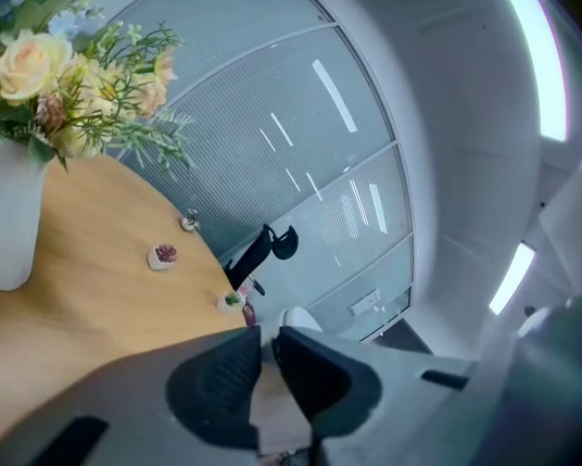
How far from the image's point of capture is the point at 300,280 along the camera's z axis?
1.542 metres

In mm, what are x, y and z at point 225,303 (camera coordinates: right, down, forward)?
(-224, 244, 503)

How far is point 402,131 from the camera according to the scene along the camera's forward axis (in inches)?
49.23

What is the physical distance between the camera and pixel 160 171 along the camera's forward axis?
2.743 ft

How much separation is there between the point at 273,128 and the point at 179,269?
38.68 inches

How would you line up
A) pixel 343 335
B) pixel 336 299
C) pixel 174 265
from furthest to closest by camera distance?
pixel 343 335 → pixel 336 299 → pixel 174 265

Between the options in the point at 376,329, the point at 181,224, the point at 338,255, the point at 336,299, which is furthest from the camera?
the point at 376,329

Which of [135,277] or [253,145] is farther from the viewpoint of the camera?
[253,145]

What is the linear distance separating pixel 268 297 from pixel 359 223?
1.117 meters

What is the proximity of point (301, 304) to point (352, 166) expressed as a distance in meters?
1.435

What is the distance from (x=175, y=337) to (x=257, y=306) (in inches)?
53.12

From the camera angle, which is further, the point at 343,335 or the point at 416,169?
the point at 343,335

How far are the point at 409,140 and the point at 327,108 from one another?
0.931 meters

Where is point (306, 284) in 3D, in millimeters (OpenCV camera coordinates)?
(163, 509, 1586)

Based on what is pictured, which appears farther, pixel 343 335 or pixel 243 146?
pixel 343 335

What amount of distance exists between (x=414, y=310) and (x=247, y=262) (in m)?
3.595

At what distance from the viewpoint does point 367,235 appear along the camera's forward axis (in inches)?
61.67

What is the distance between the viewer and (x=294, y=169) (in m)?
1.118

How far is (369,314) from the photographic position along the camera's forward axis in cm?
224.5

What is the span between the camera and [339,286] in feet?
5.731

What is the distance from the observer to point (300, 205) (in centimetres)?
123.7

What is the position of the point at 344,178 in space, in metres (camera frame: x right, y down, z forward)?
(0.427, -0.431, 1.256)

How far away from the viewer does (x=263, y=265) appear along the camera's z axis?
1.348 m
